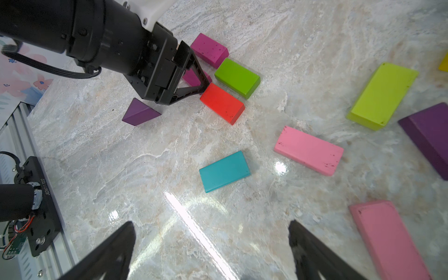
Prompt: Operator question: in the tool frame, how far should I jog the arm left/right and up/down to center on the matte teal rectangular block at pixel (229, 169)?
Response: Move the gripper 17 mm right and 29 mm down.

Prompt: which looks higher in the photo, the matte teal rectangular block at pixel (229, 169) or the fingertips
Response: The matte teal rectangular block at pixel (229, 169) is higher in the photo.

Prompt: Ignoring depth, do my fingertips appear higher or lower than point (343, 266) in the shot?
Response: The fingertips are higher in the shot.

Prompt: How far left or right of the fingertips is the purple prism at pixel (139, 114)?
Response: I'd say 121 mm left.

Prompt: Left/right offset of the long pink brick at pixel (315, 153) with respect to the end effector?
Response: 106 mm right or so.

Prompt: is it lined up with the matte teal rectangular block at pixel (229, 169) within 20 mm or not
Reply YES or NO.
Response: NO

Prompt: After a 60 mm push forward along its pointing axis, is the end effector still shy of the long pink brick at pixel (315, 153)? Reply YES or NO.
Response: YES

